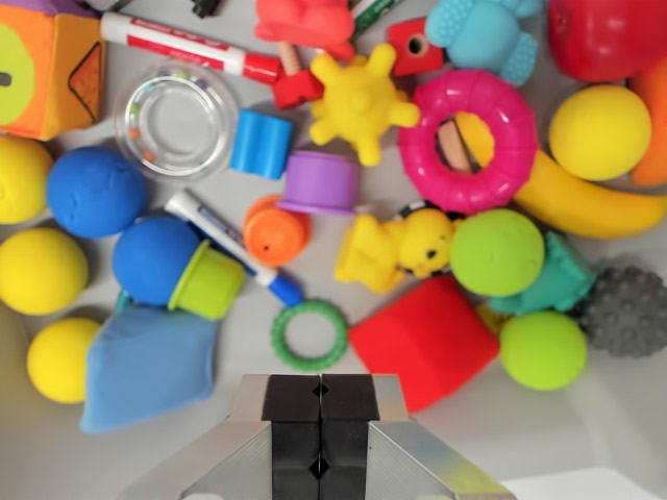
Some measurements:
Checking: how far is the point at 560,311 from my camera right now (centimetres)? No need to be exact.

39 centimetres

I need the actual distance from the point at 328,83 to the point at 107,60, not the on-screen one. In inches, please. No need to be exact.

6 inches

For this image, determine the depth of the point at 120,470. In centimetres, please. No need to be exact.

39 centimetres

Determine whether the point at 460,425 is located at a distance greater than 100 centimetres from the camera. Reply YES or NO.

NO

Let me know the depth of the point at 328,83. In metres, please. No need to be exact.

0.33 metres

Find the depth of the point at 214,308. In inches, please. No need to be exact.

15 inches

